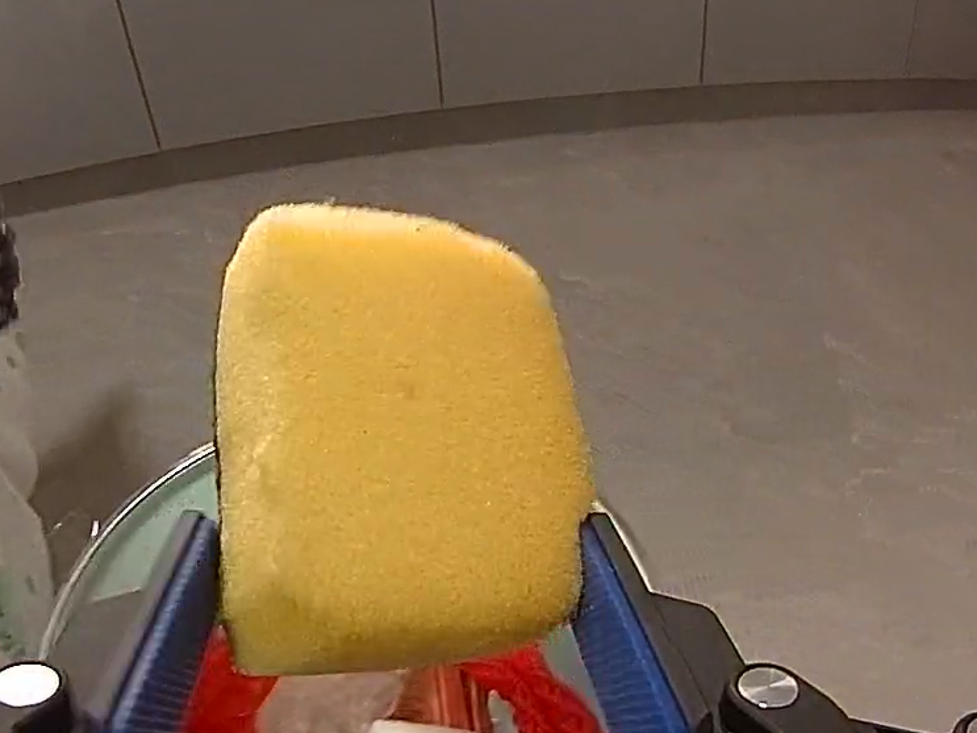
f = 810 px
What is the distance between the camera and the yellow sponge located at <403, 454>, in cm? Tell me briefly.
Measured from the camera, the yellow sponge located at <403, 454> is 10.7 cm away.
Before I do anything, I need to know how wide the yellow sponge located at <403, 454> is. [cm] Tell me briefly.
The width of the yellow sponge located at <403, 454> is 5.3 cm.
